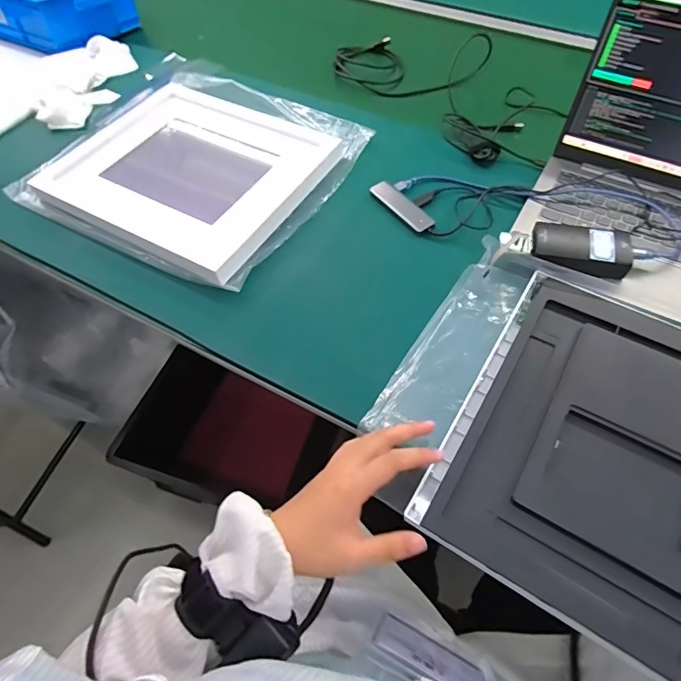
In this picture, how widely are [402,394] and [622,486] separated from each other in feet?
0.674

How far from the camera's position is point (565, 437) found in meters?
0.385

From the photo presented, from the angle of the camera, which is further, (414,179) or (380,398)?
(414,179)

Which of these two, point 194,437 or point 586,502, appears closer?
point 586,502

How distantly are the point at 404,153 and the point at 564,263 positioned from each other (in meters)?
0.285

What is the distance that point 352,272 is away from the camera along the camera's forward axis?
21.33 inches

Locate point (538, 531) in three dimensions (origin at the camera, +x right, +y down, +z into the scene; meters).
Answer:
(0.162, 0.155, 0.358)

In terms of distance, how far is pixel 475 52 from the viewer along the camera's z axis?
2.288ft

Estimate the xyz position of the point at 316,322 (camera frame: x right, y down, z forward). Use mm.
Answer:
(-25, -22, 542)

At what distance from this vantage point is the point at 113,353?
1.244m

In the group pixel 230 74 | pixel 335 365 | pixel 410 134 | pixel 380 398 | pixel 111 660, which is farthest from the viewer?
pixel 230 74

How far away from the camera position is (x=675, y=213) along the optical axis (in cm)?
52.2

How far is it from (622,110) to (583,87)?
2.29 inches

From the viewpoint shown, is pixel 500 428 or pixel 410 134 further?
pixel 410 134

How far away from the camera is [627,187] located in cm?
53.8

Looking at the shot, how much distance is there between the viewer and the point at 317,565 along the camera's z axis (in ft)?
1.108

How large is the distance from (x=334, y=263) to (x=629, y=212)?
377mm

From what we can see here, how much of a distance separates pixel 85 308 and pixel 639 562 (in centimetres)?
121.5

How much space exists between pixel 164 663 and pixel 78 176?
2.042 ft

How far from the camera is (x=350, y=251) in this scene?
54.3 cm

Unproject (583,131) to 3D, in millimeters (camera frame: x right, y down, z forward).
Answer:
(330, -283, 570)

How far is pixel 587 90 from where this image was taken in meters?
0.547

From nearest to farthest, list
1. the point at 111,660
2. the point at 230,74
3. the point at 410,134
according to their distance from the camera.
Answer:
1. the point at 111,660
2. the point at 410,134
3. the point at 230,74
